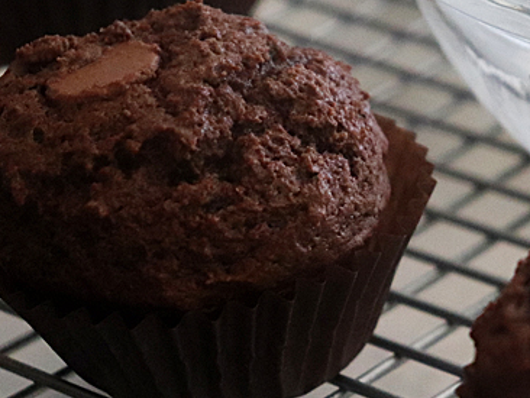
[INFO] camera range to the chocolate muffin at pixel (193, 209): 14.8 inches
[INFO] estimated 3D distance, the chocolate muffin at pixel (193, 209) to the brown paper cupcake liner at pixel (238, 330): 0.9 inches
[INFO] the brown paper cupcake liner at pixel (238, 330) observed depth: 15.2 inches
